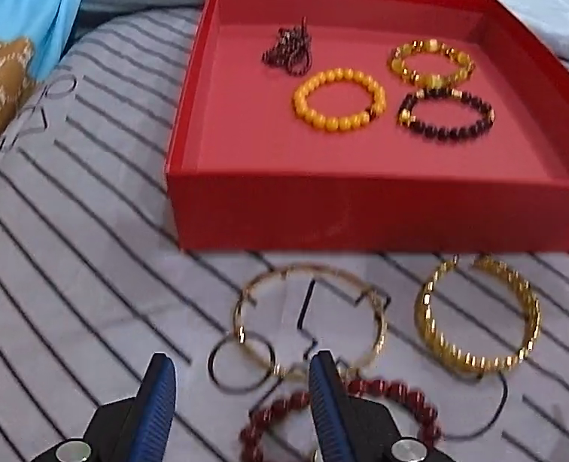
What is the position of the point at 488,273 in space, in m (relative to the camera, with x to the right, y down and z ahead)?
(0.098, 0.020, 0.207)

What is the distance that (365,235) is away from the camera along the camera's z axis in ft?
0.652

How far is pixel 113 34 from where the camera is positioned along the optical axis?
0.342 metres

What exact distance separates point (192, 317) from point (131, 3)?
317mm

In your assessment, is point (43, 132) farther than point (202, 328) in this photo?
Yes

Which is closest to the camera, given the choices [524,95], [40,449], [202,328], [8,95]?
[40,449]

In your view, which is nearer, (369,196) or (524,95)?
(369,196)

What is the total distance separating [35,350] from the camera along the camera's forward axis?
166mm

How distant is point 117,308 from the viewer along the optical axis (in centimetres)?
18.4

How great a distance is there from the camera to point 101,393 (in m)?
0.159

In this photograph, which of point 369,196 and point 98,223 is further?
point 98,223

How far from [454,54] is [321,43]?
109 millimetres

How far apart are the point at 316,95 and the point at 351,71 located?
0.118 ft

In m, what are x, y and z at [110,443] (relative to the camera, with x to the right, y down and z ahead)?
(-0.033, 0.041, 0.079)

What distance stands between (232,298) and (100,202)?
8.8 cm

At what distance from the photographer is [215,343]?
17.8 centimetres

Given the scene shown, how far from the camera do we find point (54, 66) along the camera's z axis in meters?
0.331

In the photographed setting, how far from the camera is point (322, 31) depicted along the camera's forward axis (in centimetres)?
35.2

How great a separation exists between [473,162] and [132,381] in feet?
0.718

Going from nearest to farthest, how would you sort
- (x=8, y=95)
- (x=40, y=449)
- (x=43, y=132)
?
(x=40, y=449) → (x=43, y=132) → (x=8, y=95)

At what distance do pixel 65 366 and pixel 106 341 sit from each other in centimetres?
2.0

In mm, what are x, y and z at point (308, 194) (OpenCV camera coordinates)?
(9, -14, 177)

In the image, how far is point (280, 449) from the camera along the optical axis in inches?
6.00
